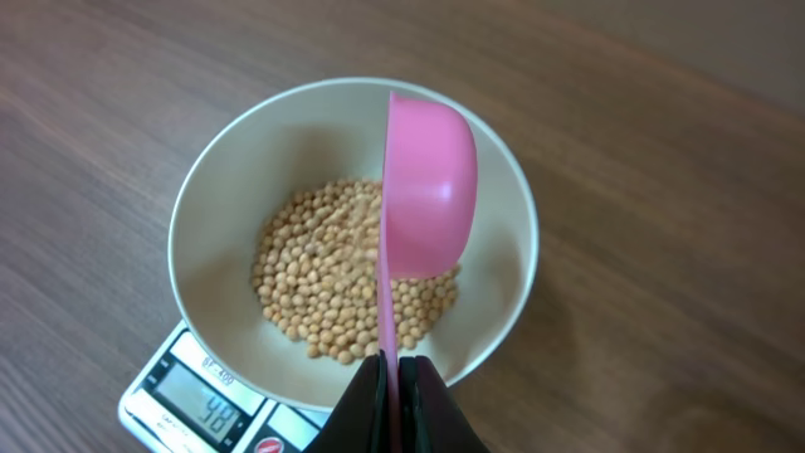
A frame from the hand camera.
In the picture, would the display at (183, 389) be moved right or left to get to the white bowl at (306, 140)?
right
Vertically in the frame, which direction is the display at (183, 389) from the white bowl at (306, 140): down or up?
down
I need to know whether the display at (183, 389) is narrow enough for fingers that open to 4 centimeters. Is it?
yep
